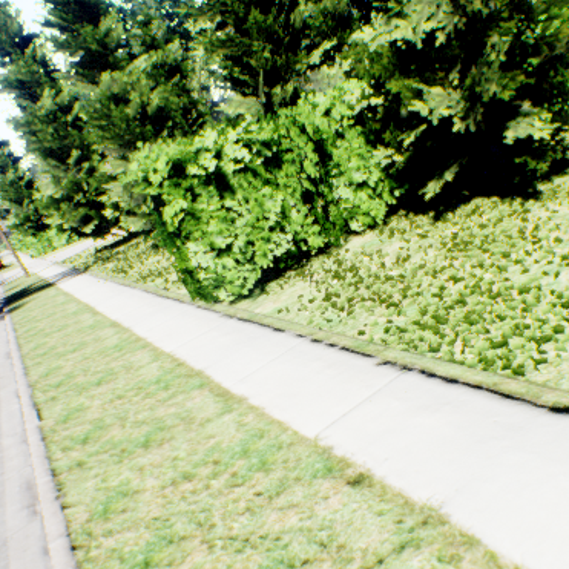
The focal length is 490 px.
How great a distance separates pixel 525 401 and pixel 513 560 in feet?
4.51

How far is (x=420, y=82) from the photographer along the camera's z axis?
777cm

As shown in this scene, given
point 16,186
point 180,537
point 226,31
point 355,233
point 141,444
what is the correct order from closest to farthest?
1. point 180,537
2. point 141,444
3. point 355,233
4. point 226,31
5. point 16,186

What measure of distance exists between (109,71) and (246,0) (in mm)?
5262

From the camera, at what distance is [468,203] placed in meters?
9.53

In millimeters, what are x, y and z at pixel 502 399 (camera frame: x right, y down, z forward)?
(1636, 872, 3512)

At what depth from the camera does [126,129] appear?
18025 mm

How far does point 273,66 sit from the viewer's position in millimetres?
16435

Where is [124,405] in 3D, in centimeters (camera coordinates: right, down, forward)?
(-197, 154, 610)

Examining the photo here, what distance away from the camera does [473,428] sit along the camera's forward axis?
10.9 ft

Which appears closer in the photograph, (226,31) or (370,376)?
(370,376)

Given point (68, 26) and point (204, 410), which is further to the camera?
point (68, 26)

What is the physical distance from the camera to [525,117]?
7.57 meters

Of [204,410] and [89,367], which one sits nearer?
[204,410]

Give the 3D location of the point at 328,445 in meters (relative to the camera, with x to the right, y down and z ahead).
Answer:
(0.36, 1.30, 3.78)

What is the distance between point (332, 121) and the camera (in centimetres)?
935

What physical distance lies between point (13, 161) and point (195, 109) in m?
22.8

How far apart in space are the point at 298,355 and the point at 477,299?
6.85ft

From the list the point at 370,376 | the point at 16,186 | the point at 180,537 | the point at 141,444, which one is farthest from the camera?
the point at 16,186

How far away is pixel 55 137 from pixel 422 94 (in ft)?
71.7

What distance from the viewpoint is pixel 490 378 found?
12.5 ft

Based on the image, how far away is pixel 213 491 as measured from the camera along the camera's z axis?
3.76 metres

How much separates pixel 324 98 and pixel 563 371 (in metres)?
7.11
